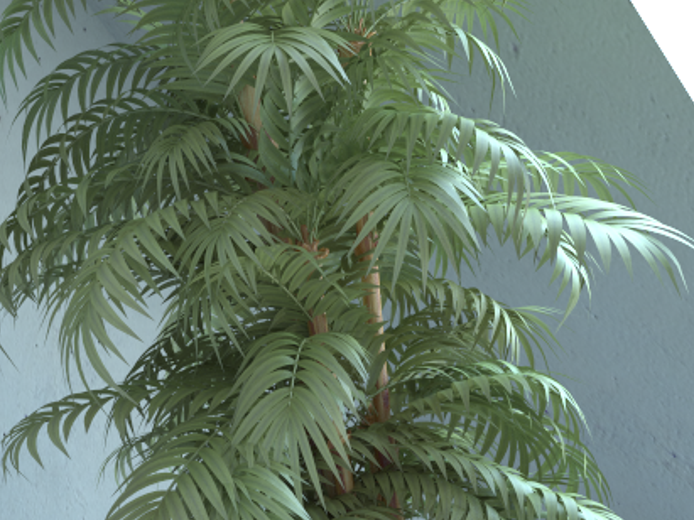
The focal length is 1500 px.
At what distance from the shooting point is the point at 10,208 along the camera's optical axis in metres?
2.95

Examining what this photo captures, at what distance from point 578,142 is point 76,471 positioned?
1.15 m

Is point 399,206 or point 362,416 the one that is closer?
point 399,206

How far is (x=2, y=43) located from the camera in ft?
7.00

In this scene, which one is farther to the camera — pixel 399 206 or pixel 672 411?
pixel 672 411

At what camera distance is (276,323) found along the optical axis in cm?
194

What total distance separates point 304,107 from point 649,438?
156 cm

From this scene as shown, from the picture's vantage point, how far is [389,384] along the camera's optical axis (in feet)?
6.79

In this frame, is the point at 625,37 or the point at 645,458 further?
the point at 645,458

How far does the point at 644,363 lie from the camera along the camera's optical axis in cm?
310

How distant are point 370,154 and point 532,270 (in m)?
1.24

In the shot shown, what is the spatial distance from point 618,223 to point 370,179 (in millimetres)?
294

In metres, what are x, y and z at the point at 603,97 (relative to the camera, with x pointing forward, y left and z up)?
(2.69, -0.43, 0.28)

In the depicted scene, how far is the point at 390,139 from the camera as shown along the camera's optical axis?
68.2 inches

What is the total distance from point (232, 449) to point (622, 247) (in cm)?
49

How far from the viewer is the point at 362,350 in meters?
1.87

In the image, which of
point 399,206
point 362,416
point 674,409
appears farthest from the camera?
point 674,409

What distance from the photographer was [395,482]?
1.92m

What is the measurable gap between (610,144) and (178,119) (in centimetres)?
94

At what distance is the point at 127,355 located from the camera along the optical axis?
10.1ft

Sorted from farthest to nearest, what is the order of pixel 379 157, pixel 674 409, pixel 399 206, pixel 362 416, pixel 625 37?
pixel 674 409, pixel 625 37, pixel 362 416, pixel 379 157, pixel 399 206

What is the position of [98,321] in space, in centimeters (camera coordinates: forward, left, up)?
(158, 26, -7)

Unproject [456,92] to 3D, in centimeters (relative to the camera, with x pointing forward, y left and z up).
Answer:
(284, -20, 31)
